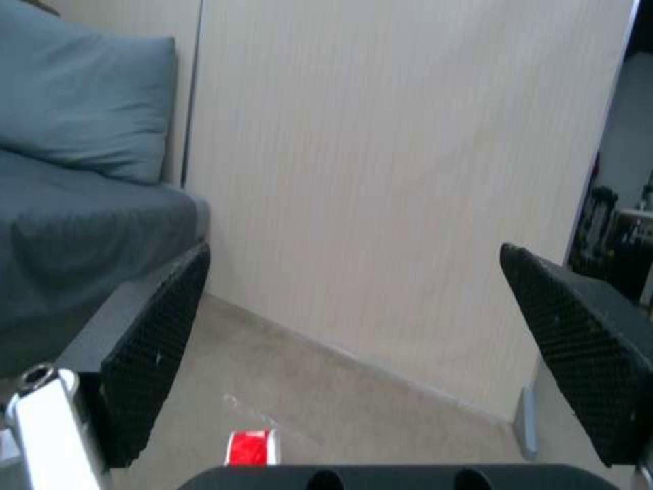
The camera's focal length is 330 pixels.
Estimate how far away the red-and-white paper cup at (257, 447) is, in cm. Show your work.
Physical size ~ 10.5 cm
Opposite edges: (227, 447), (279, 447)
Size in pixels = 279 - 227 = 52 px
Depth = focal length * physical size / size in pixels = 330 * 10.5 / 52 = 66.6 cm
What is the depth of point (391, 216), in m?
1.114
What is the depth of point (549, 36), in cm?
92.9
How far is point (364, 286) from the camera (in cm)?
117.2
